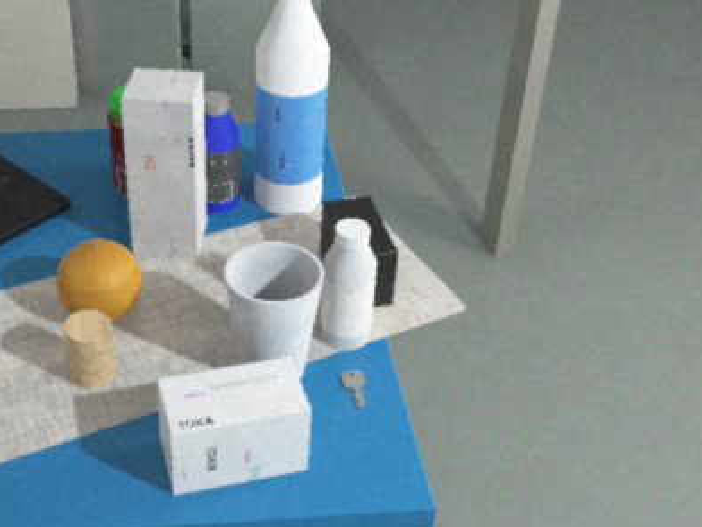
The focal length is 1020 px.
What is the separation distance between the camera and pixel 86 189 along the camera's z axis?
3.774 ft

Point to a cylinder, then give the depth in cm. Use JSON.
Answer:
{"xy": [90, 348], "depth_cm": 87.2}

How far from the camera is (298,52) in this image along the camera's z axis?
1018 mm

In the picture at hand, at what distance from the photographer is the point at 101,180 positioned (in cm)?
116.7

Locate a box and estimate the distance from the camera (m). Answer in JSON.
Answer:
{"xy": [233, 425], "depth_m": 0.790}

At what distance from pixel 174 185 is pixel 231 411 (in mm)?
296

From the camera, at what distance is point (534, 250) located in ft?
7.743

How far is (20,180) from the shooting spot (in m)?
1.135

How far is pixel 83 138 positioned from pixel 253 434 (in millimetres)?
581

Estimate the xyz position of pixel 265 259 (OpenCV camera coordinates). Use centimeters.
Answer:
(-7.7, -0.4, 91.2)

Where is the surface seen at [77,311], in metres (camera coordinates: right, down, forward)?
(-0.255, 0.045, 0.933)

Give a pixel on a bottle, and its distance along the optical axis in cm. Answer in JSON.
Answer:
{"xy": [348, 287], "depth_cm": 92.0}

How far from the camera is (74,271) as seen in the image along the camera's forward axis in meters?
0.925

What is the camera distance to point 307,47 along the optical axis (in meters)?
1.020

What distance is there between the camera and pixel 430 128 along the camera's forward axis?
9.086ft
